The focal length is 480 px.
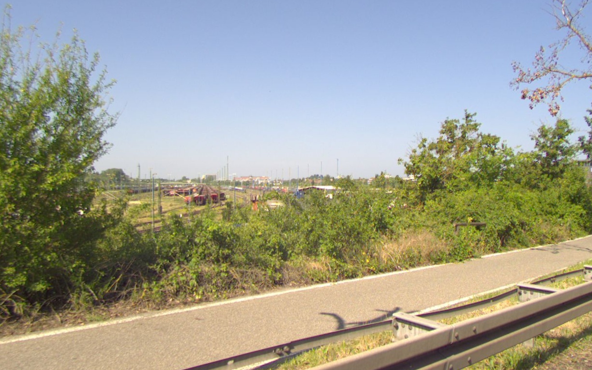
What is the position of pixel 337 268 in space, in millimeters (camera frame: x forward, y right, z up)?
(8002, 691, -1340)

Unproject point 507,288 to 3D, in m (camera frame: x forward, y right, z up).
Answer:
(7.45, 3.25, -1.54)

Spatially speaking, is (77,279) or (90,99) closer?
(77,279)

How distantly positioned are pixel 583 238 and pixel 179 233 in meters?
16.5

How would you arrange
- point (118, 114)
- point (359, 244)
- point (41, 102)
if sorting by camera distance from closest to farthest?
point (41, 102) → point (118, 114) → point (359, 244)

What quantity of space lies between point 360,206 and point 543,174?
25.1 m

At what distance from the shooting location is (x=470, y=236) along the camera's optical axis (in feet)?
41.9

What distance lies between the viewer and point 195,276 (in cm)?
624

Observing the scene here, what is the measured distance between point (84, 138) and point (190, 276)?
6.87ft

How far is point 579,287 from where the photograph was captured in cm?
779

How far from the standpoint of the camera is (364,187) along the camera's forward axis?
11.6m

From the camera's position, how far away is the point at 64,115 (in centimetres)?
532

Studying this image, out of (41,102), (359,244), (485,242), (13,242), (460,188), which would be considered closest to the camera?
(13,242)

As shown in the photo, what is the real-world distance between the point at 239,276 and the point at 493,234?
8456mm

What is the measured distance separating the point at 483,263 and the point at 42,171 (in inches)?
344

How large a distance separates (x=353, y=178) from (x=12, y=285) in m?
8.06

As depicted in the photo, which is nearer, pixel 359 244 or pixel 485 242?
pixel 359 244

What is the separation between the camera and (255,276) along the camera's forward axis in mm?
6738

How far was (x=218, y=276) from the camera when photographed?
6.32m

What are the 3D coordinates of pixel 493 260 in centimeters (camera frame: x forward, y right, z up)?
(1086, 443, -163)

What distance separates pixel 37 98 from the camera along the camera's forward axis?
4.98 m

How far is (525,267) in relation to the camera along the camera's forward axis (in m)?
10.1

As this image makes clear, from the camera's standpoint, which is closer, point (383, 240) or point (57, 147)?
point (57, 147)
